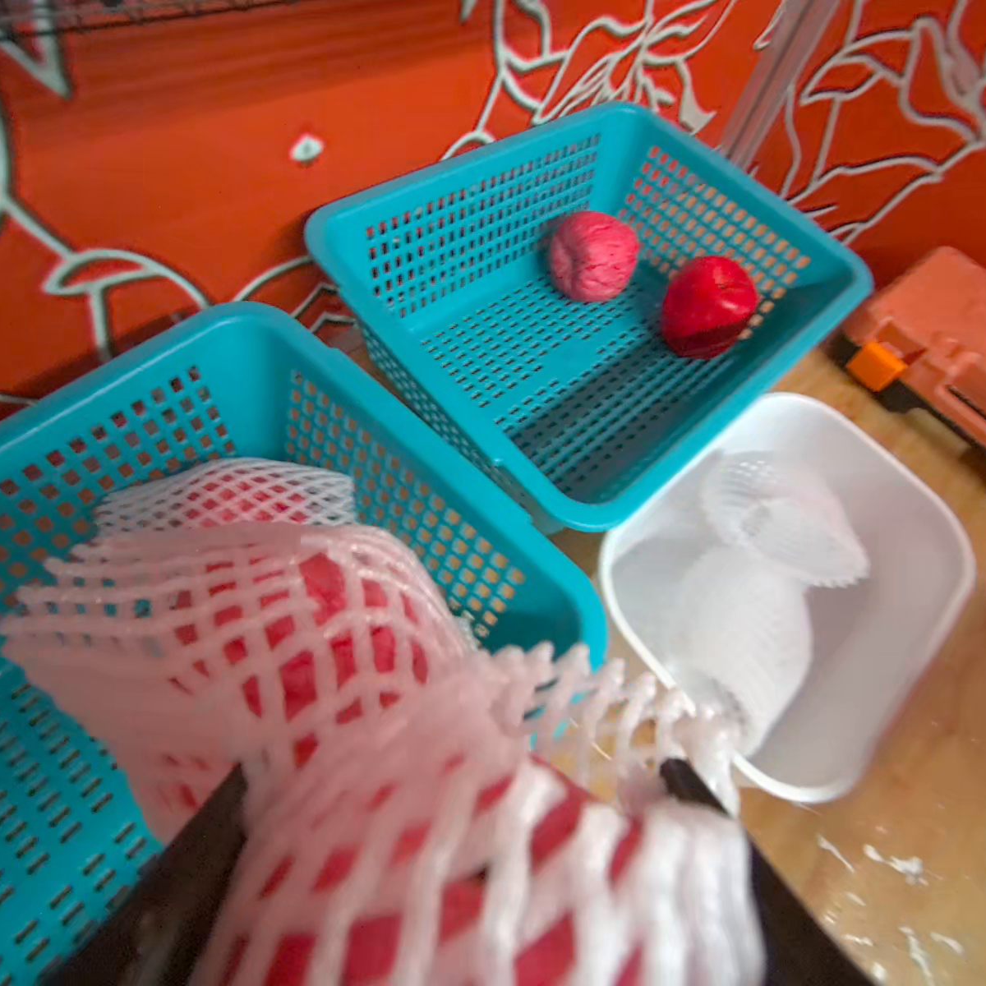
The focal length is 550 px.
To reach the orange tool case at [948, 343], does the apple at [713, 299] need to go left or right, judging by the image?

right

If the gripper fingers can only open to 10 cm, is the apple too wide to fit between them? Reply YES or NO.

NO

